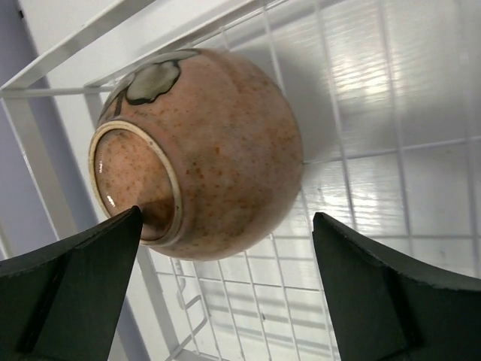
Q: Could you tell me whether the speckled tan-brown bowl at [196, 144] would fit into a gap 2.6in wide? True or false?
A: False
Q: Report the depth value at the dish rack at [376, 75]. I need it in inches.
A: 6.8in
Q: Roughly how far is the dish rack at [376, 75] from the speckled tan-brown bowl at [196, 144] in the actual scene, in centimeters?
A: 11.9cm
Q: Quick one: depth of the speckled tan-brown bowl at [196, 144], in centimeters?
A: 12.7cm
